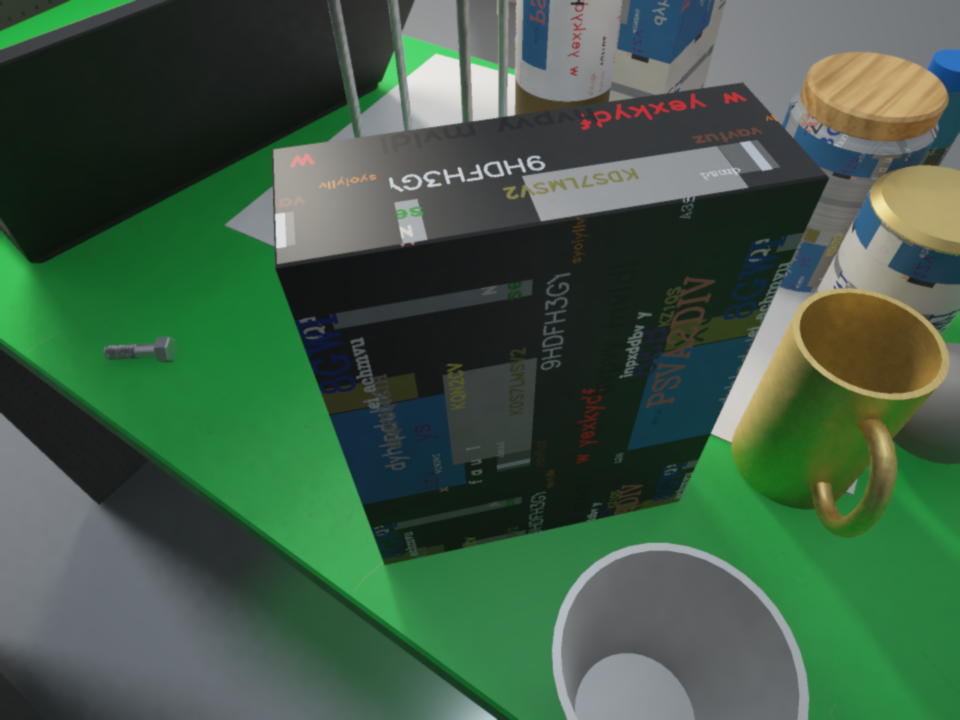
1. Compute the depth of the mug near [832, 417] in camera coordinates. Tell me briefly.
It's roughly 0.301m from the lens.
2. What is the Euclidean distance between the spot at pixel [527, 623] and the laptop near [164, 103]? Tell me briefly.
Around 0.397m.
3. Give me the range from the camera to the bolt near [147, 350]. Tell me briefly.
0.435m from the camera.
4. Taking 0.18m as the threshold, is the laptop near [164, 103] beyond it from the camera? Reply YES or NO.
YES
5. In this picture, how far from the camera is the box near [536, 303]? Tell me briefly.
I'd estimate 0.216m.
